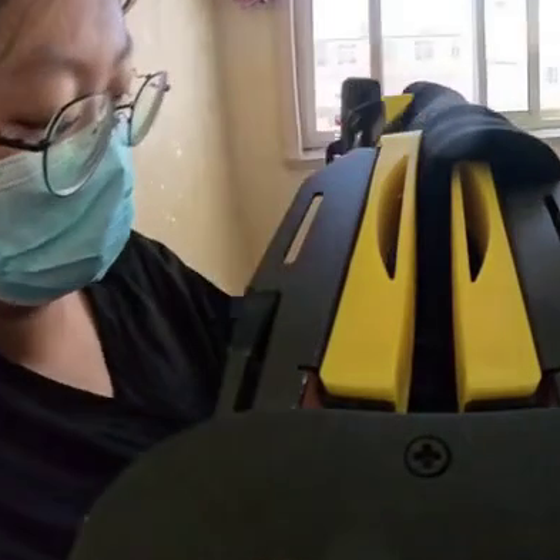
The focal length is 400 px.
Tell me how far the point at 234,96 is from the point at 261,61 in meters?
0.195

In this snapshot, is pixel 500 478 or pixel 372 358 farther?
pixel 372 358

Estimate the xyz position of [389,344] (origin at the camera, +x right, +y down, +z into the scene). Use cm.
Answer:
(1.9, 1.2, 7.0)

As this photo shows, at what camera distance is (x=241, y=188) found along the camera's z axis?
1.883 metres

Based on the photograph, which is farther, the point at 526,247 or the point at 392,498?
the point at 526,247

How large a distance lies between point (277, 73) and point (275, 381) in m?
1.767

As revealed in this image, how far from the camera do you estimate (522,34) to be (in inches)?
57.32

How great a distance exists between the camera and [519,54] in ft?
4.945

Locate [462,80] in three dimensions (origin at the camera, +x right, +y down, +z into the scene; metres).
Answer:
(0.860, -0.955, 1.625)

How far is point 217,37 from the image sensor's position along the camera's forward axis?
150.2cm

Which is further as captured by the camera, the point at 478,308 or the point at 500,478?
the point at 478,308

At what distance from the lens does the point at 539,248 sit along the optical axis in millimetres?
71

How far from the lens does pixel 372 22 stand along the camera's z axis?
157.0 centimetres

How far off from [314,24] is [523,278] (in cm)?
194.7

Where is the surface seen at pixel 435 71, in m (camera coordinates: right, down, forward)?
(0.714, -0.987, 1.630)

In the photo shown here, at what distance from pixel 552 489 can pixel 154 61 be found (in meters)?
1.196

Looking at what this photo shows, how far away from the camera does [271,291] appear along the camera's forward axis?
84mm

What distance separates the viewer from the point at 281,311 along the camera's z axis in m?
0.080

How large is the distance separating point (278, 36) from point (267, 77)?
18.8 centimetres

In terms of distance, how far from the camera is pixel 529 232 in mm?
74

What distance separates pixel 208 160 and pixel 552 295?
4.924ft
